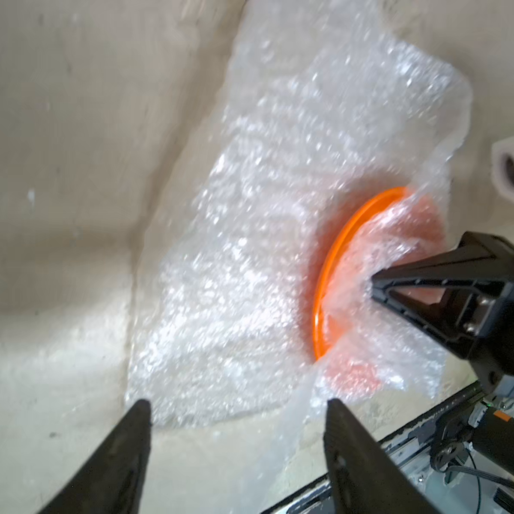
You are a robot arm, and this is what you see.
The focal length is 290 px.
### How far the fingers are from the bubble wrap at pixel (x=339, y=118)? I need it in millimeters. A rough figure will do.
The gap is 164 millimetres.

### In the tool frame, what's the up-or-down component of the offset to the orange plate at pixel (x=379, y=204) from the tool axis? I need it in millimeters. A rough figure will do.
You need 24 millimetres up.

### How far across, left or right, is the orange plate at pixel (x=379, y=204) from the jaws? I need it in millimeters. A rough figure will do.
Something like 100 millimetres right.

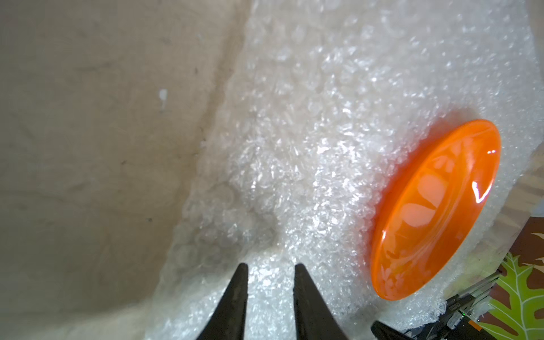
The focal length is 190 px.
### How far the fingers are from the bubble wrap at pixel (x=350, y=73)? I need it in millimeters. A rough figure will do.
The gap is 100 millimetres.

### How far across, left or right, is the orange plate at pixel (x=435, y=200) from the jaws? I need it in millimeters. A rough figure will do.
Something like 149 millimetres right.

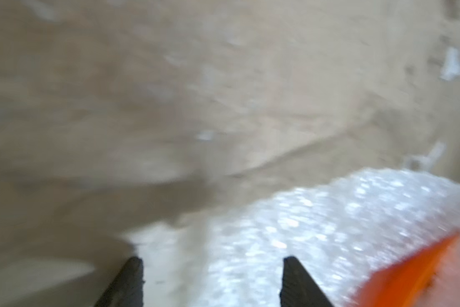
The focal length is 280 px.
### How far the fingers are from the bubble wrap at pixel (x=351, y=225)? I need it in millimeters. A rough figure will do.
The gap is 98 millimetres.

